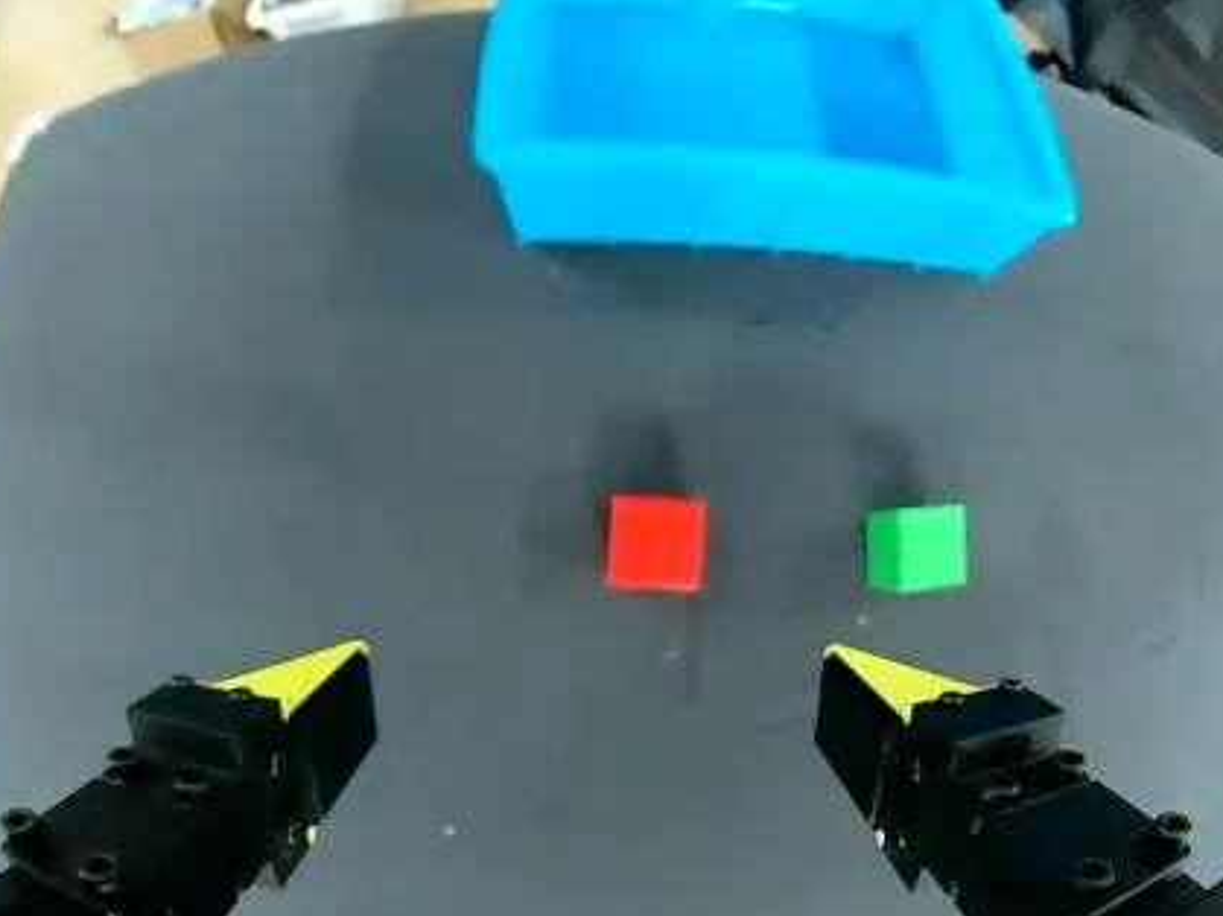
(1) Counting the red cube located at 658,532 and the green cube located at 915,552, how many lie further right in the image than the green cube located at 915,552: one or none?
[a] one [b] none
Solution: b
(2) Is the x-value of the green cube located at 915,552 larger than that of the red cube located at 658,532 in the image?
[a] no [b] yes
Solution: b
